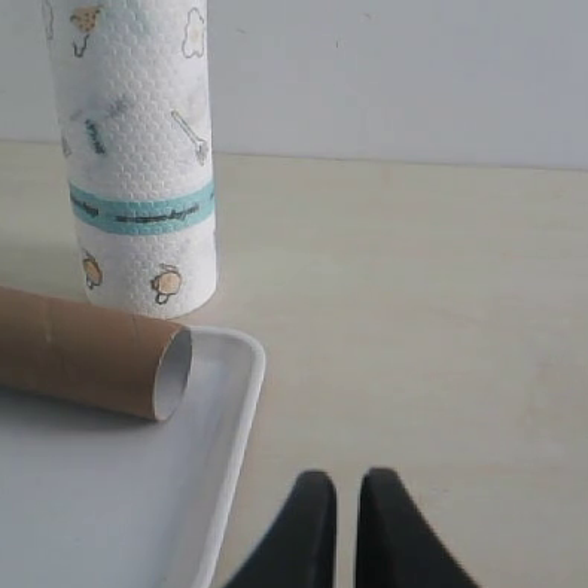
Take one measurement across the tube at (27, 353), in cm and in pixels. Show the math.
Physical size ~ 4.9 cm
Endpoints: (19, 391), (40, 295)
Size in pixels = sqrt((40 - 19)**2 + (391 - 295)**2) = 98 px
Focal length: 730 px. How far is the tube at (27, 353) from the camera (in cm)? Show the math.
Distance = focal length * physical size / size in pixels = 730 * 4.9 / 98 = 36.5 cm
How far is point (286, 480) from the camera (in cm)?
34.8
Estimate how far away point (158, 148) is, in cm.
39.2
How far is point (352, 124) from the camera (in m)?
0.648
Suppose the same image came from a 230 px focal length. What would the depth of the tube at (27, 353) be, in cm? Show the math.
Distance = focal length * physical size / size in pixels = 230 * 4.9 / 98 = 11.5 cm
